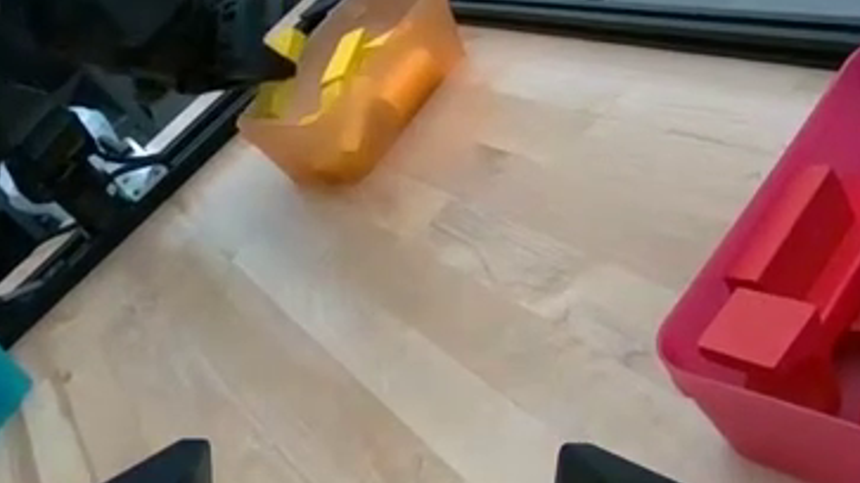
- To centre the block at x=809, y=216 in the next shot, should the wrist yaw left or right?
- right
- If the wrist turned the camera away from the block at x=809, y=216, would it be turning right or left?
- left
